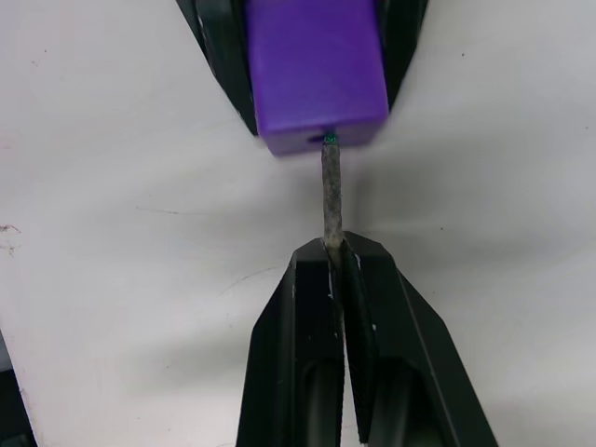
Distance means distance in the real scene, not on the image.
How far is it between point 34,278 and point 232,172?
0.07 meters

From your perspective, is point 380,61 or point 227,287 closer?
point 380,61

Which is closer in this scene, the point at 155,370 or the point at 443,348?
the point at 443,348

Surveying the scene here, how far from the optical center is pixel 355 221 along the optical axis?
0.10 metres

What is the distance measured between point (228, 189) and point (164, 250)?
0.03 metres

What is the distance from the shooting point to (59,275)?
0.11 metres

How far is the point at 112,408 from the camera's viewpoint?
107 millimetres

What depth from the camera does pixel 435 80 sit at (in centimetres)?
10.0

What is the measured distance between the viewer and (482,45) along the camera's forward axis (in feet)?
0.33

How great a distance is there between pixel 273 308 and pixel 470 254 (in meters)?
0.06

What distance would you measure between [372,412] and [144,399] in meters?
0.07

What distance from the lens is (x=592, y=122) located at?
100 mm

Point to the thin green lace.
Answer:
(331, 191)

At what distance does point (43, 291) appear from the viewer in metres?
0.11

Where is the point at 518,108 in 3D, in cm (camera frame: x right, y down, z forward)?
(6.1, -3.1, 10.0)

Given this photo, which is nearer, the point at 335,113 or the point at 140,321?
the point at 335,113

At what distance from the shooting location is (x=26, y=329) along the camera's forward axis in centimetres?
10.7

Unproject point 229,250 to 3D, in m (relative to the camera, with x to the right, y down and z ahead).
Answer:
(-0.020, 0.009, 0.106)
